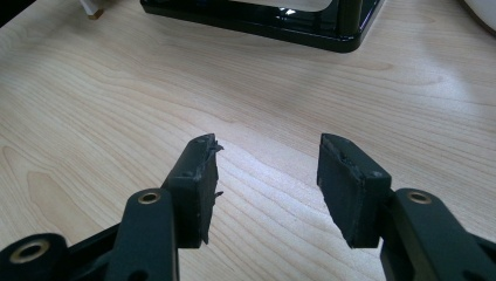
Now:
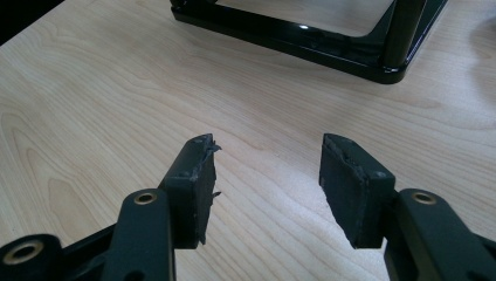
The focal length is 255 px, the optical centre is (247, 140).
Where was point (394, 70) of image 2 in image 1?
[350, 38]
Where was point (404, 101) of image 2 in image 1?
[360, 66]
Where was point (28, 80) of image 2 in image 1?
[0, 82]
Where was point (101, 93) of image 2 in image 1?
[75, 87]
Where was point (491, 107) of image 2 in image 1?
[436, 64]
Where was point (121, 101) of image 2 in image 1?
[95, 92]
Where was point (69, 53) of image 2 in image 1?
[41, 53]
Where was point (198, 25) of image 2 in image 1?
[167, 15]
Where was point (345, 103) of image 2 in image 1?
[308, 73]
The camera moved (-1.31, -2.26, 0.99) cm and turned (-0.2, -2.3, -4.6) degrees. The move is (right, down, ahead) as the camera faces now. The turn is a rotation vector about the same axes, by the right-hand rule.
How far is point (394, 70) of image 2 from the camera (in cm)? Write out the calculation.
In image 1: (350, 38)
Lens distortion: small
With the camera's turn undone = (350, 38) rotated by (0.2, 2.3, 4.6) degrees = (370, 44)
Disparity in y = 44 - 70 = -26 px
Pixels from centre = 44 - 140 = -96 px
Depth = (focal length * move down - pixels from centre * move ahead) / disparity = (255 * (-2.26) - (-96) * 0.99) / (-26) = (-576.3 - (-95.04)) / (-26) = -481.26 / (-26) = 18.5 cm
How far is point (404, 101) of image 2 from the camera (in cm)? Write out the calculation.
In image 1: (360, 66)
Lens distortion: small
With the camera's turn undone = (360, 66) rotated by (0.2, 2.3, 4.6) degrees = (378, 73)
Disparity in y = 73 - 101 = -28 px
Pixels from centre = 73 - 140 = -67 px
Depth = (focal length * move down - pixels from centre * move ahead) / disparity = (255 * (-2.26) - (-67) * 0.99) / (-28) = (-576.3 - (-66.33)) / (-28) = -509.97 / (-28) = 18.2 cm
